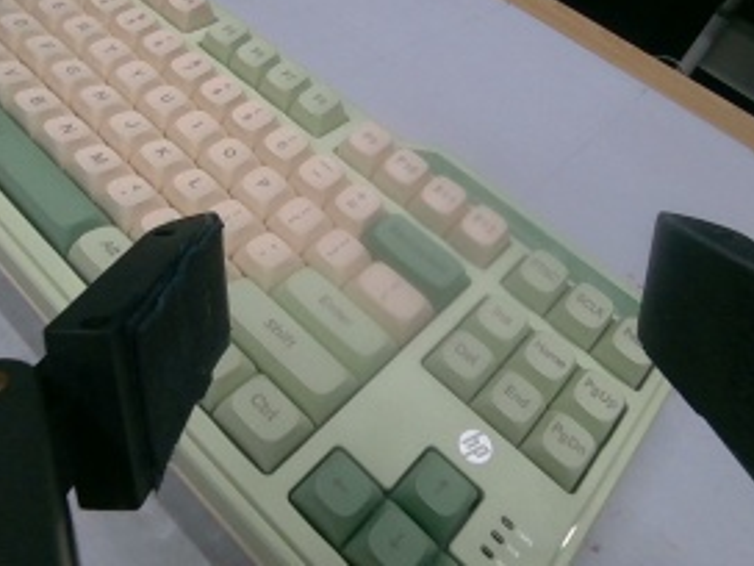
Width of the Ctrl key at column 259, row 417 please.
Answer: Roughly 2.2 centimeters.
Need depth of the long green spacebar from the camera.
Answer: About 19.6 centimeters from the camera.
